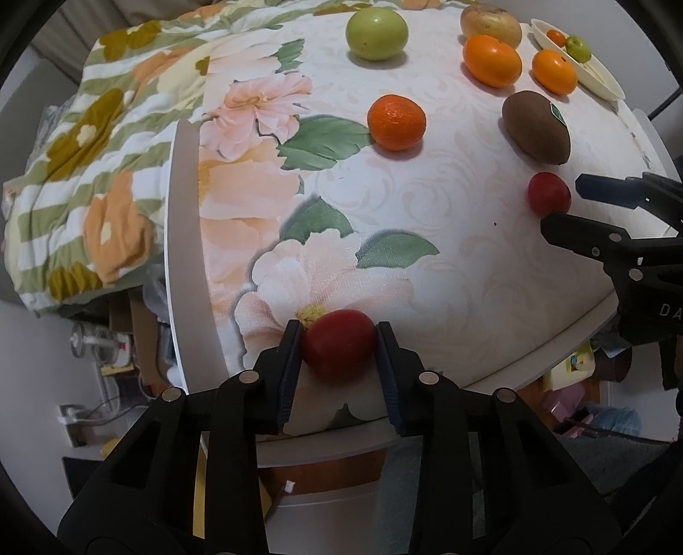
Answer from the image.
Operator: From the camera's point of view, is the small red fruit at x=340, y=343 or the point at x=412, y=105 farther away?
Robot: The point at x=412, y=105
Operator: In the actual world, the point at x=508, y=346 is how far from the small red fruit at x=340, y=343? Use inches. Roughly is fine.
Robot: 4 inches
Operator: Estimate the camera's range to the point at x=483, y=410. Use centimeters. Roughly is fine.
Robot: 6 centimeters
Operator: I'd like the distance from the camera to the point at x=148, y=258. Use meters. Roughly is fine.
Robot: 0.43 meters
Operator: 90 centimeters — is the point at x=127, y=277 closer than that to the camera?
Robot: Yes
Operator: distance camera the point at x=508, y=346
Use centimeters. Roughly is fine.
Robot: 12 centimeters
